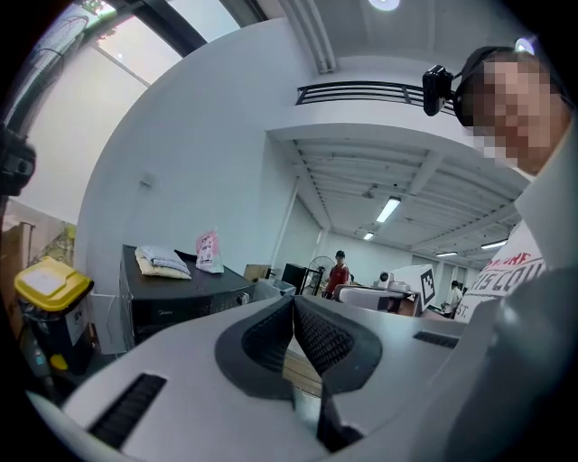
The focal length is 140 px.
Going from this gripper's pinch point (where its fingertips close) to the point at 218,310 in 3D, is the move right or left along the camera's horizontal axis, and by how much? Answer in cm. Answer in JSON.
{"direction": "left", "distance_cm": 30.5}

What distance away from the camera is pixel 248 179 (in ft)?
4.717

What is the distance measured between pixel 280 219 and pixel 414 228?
3724 millimetres

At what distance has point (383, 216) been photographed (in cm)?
268.4

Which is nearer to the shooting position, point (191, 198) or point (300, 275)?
point (191, 198)

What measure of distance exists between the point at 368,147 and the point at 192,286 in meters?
2.193

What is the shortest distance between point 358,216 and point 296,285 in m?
2.764

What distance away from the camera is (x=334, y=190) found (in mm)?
3032

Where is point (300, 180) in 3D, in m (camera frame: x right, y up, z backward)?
(0.203, 0.997, -2.581)

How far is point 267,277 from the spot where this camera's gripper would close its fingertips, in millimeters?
2150

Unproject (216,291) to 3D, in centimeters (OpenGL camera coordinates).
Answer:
(-29.9, -24.6, -48.8)

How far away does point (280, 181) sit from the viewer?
79.43 inches

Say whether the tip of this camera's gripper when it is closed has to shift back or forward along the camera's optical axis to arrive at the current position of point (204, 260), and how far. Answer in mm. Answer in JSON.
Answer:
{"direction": "forward", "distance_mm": 536}

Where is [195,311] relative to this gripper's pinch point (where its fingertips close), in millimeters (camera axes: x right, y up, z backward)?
(-342, -235, -274)

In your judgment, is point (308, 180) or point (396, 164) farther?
point (308, 180)

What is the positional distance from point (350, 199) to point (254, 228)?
2534 mm

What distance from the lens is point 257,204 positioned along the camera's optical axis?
1690mm

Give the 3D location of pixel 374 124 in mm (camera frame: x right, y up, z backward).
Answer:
(780, 980, -952)

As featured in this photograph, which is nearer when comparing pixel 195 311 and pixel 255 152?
pixel 195 311

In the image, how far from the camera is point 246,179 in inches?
55.30

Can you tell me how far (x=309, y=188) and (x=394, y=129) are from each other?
2.169 metres

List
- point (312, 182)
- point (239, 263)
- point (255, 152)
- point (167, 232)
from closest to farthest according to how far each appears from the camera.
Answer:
point (167, 232) < point (255, 152) < point (239, 263) < point (312, 182)

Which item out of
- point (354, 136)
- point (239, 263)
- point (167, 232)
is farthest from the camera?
point (239, 263)

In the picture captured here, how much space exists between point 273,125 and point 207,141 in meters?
0.898

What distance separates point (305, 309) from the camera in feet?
0.281

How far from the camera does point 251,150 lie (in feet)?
4.433

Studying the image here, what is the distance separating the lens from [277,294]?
1.683 metres
